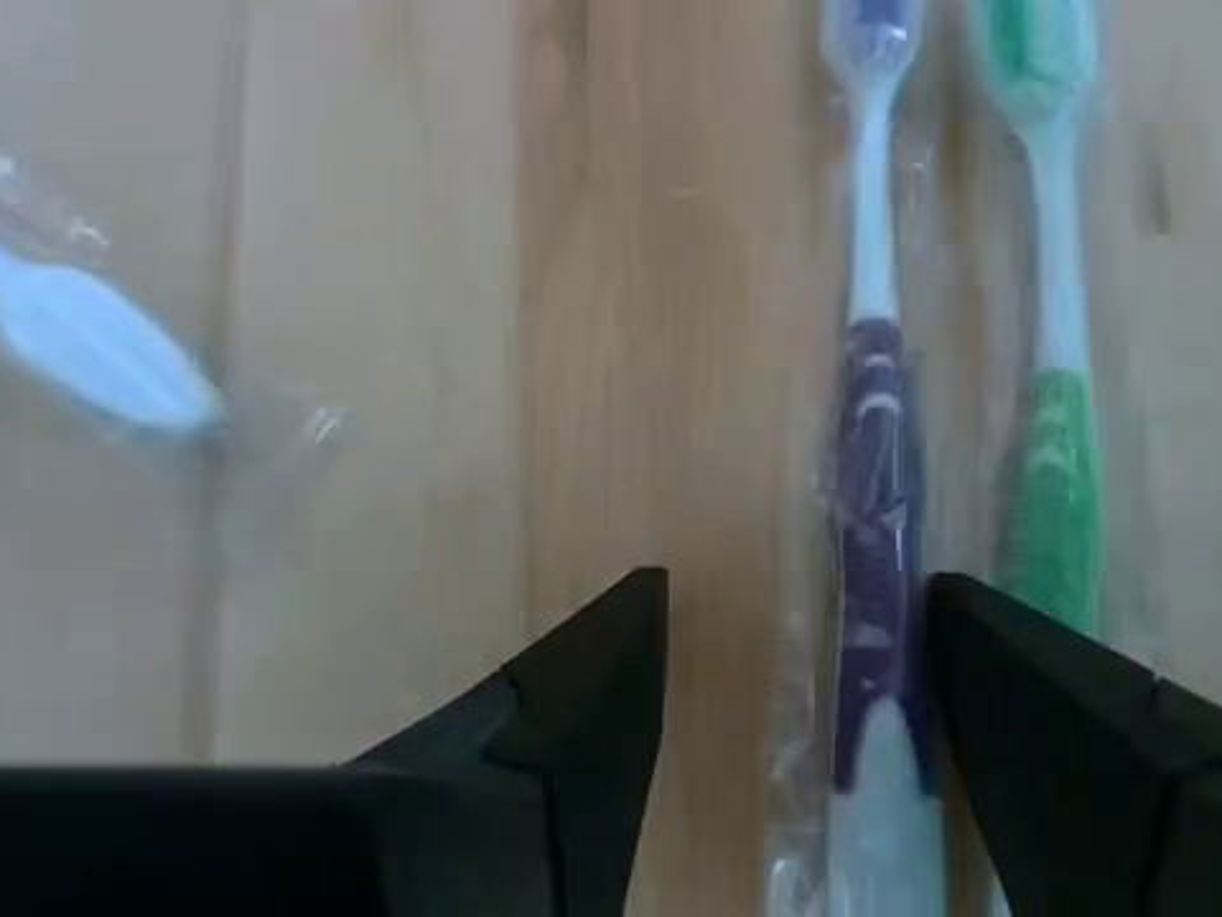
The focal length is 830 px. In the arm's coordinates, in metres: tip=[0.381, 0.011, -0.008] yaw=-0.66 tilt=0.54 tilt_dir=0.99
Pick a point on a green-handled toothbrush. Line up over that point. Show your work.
Green-handled toothbrush: pixel (1050, 459)
Spot straight below the gripper: (803, 602)
Offset right in the image ≈ 0.033 m
Offset up in the image ≈ 0.018 m
Image right, in the arm's axes = (cos(yaw), sin(yaw)) = (cos(-0.66), sin(-0.66)) = (0.790, -0.613)
Image up, in the arm's axes = (-sin(yaw), cos(yaw)) = (0.613, 0.790)
Move = offset right * image right + offset up * image up = 0.033 * (0.790, -0.613) + 0.018 * (0.613, 0.790) = (0.037, -0.006) m
New position = tip + move = (0.381, 0.011) + (0.037, -0.006) = (0.418, 0.005) m
Distance to move = sqrt(0.037^2 + (-0.006)^2) = 0.037 m
Lined up before the move (within 0.02 m)? 0.037 >= 0.02, so no
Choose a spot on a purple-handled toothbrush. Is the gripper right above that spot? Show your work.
Purple-handled toothbrush: pixel (877, 447)
Spot straight below the gripper: (803, 602)
Offset right in the image ≈ 0.010 m
Offset up in the image ≈ 0.020 m
Image right, in the arm's axes = (cos(yaw), sin(yaw)) = (cos(-0.66), sin(-0.66)) = (0.790, -0.613)
Image up, in the arm's axes = (-sin(yaw), cos(yaw)) = (0.613, 0.790)
Move = offset right * image right + offset up * image up = 0.010 * (0.790, -0.613) + 0.020 * (0.613, 0.790) = (0.020, 0.010) m
New position = tip + move = (0.381, 0.011) + (0.020, 0.010) = (0.401, 0.021) m
Distance to move = sqrt(0.020^2 + 0.010^2) = 0.022 m
Lined up (within 0.02 m)? 0.022 >= 0.02, so no
